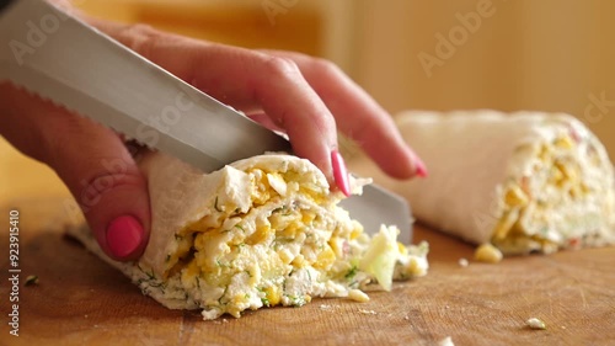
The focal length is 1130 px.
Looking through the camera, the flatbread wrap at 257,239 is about 333 mm away.
